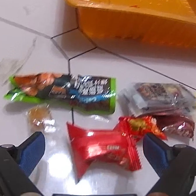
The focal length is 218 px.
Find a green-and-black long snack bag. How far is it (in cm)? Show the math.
Location: (62, 91)
Edge pixels: (11, 88), (115, 96)
Size in the image = sqrt((115 - 11)^2 + (96 - 88)^2) = 104 px
Actual size ≈ 10.5 cm
Depth = focal length * actual size / size in the image = 218 * 10.5 / 104 = 22.0 cm
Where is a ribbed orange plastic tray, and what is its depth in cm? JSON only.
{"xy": [146, 26], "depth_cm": 27.4}
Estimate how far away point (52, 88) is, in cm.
21.2
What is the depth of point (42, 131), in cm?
19.5
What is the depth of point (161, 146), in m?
0.110
